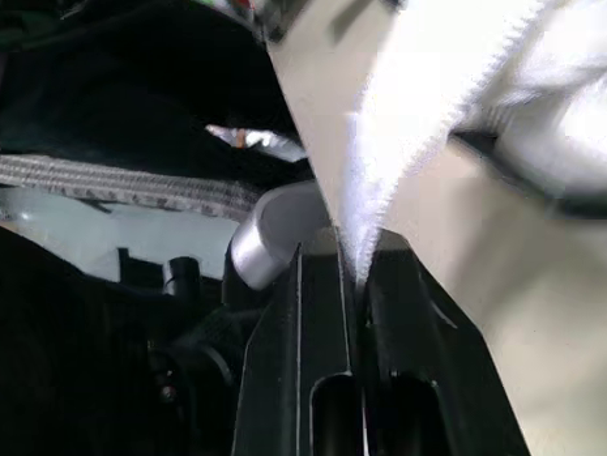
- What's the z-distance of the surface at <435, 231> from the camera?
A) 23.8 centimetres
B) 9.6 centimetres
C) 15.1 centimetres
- C
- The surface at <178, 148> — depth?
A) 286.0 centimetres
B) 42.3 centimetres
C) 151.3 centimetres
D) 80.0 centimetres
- D
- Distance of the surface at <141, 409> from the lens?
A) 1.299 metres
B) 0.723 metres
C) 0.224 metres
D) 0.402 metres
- C
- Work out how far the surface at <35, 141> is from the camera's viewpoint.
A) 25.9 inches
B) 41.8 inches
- A
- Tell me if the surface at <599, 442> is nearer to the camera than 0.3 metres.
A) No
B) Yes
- B
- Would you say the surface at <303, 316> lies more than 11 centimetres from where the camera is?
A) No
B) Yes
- A
